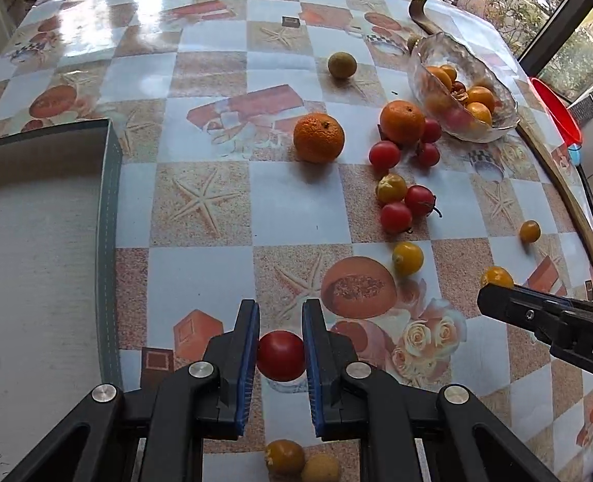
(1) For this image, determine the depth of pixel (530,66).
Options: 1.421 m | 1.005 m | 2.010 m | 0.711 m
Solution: 1.005 m
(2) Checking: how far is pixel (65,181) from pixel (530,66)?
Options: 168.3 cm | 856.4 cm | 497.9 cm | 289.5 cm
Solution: 168.3 cm
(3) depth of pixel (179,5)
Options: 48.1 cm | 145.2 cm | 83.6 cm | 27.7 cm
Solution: 27.7 cm
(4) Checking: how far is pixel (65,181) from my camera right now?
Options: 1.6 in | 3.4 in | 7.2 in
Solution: 7.2 in
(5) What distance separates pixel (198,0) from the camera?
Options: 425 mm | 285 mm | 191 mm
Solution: 285 mm
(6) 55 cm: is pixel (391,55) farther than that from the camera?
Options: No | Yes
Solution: No
